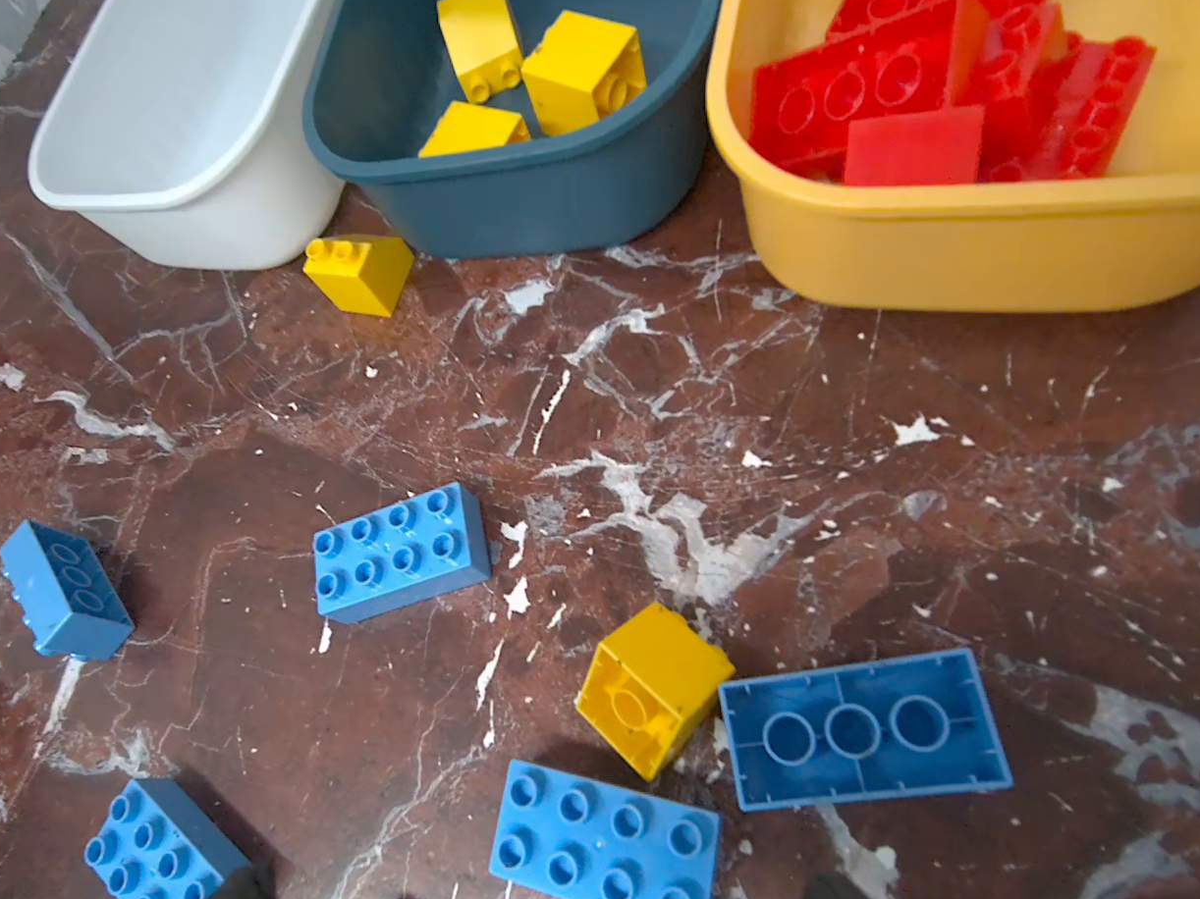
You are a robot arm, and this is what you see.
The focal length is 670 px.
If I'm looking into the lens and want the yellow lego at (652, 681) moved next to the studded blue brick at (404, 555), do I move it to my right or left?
right

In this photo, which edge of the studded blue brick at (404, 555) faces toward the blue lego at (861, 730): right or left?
right

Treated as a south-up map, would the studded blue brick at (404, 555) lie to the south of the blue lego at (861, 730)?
yes

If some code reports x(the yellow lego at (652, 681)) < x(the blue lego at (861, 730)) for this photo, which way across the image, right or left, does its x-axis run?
right

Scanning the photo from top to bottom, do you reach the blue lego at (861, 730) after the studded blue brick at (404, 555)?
yes

